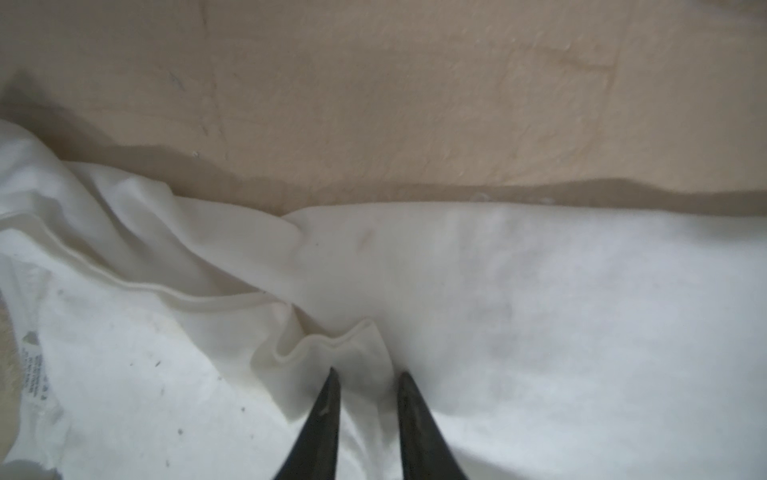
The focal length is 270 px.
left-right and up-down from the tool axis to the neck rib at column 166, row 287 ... left by 71 mm, then up by 28 mm
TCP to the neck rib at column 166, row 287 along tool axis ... 17 mm
